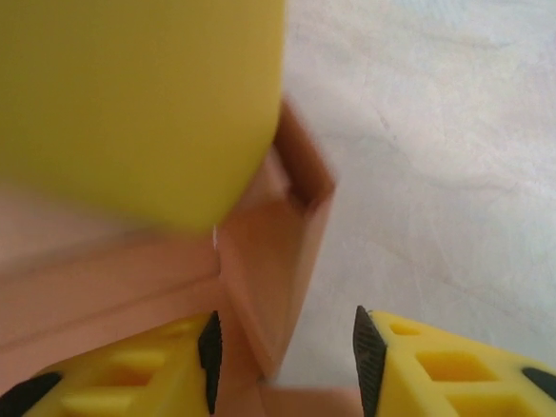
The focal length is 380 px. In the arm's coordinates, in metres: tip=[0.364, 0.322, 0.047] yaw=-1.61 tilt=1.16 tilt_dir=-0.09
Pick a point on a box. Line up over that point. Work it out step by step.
Box: pixel (54, 307)
Where the gripper would land: (277, 366)
Error right in the image ≈ -0.075 m
Error up in the image ≈ 0.017 m
Image right, in the arm's axes = (cos(yaw), sin(yaw)) = (cos(-1.61), sin(-1.61)) = (-0.039, -0.999)
Image up, in the arm's axes = (-sin(yaw), cos(yaw)) = (0.999, -0.039)
Move = error right × image right + error up × image up = -0.075 × (-0.039, -0.999) + 0.017 × (0.999, -0.039) = (0.020, 0.074) m
Target = tip + move = (0.364, 0.322) + (0.020, 0.074) = (0.384, 0.396) m
Length of the move = √(0.020² + 0.074²) = 0.077 m
Lined up before the move (within 0.02 m)? 0.077 ≥ 0.02, so no
